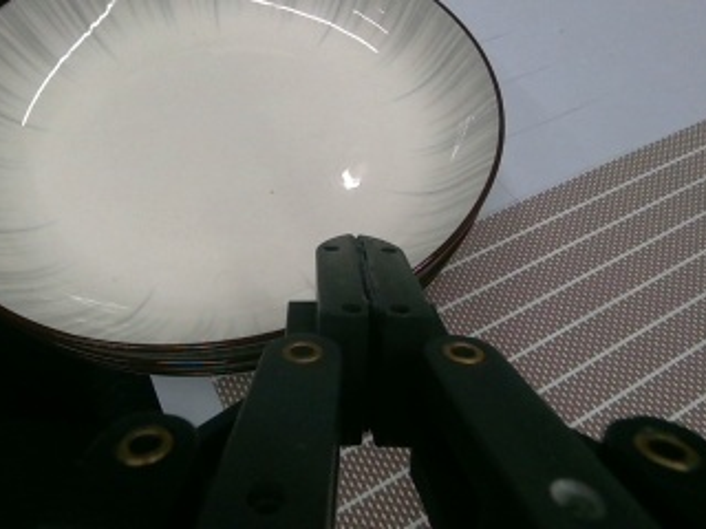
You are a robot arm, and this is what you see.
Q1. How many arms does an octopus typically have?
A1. An octopus typically has eight arms.

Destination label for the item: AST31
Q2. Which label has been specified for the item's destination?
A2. AST31

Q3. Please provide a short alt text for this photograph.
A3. A dark robotic gripper is positioned in front of glossy, dark-rimmed white dishes beside a striped mat.

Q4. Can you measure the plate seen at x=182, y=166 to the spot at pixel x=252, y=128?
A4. 3.4 centimetres.

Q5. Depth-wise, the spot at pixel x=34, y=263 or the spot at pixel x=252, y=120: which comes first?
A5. The spot at pixel x=34, y=263.

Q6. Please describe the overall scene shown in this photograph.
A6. A stack of glossy white dishes with dark rims and grey streaks around the edges occupies the upper left of the view. A woven-looking mat with pale stripes lies to the right on a light surface. The black jaws of a gripper extend into the view from below.

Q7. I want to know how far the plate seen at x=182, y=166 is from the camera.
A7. 18.8 centimetres.

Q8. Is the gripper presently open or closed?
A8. The gripper appears to be closed, with its two fingertips together.

